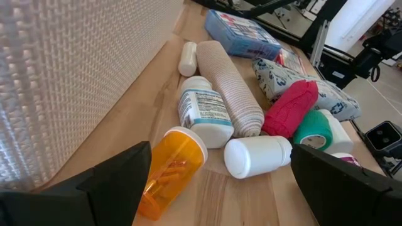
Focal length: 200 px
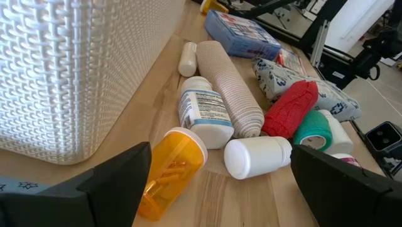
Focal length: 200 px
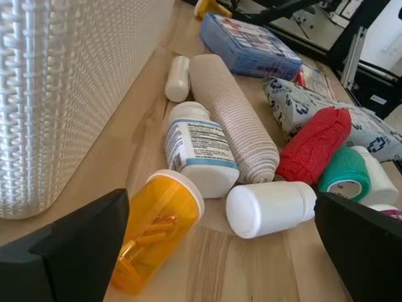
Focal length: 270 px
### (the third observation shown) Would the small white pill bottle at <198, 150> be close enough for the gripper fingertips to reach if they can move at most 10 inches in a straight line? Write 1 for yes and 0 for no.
1

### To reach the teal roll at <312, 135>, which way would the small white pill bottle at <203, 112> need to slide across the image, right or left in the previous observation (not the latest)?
right

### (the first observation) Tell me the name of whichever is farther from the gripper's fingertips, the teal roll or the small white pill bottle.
teal roll

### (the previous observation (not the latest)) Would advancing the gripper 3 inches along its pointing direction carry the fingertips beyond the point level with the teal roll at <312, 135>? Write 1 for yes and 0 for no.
0

